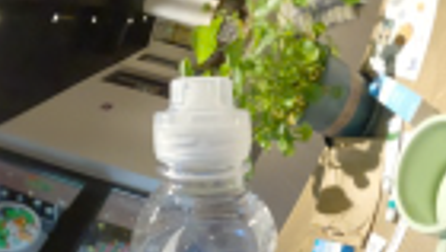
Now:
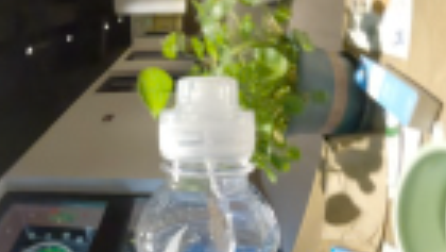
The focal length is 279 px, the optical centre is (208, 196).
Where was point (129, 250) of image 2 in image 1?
[95, 231]
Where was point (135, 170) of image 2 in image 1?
[120, 161]
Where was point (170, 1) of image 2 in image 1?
[197, 15]
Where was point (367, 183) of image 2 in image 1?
[363, 179]
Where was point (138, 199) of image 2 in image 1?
[116, 189]
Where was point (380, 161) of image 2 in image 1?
[377, 161]
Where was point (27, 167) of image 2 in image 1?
[17, 128]
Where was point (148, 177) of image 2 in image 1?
[132, 170]
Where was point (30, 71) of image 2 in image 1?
[47, 40]
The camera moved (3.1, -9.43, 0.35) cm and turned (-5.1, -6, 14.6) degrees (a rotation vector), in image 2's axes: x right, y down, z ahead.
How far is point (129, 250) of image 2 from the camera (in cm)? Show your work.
In image 1: (95, 231)
Lens distortion: too large to triangulate
Depth by eye ≈ 142.8 cm
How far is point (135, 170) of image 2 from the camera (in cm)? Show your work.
In image 1: (120, 161)
Lens distortion: small
With the camera's turn undone = (120, 161) rotated by (5.1, 6, -14.6) degrees = (141, 156)
Parallax in y = 156 - 170 = -14 px
Pixels from centre = 156 - 196 = -40 px
Depth = (focal length · move down - pixels from centre · move ahead) / parallax = (279 · (-9.43) - (-40) · 0.35) / (-14) = (-2630.97 - (-14)) / (-14) = -2616.97 / (-14) = 186.9 cm
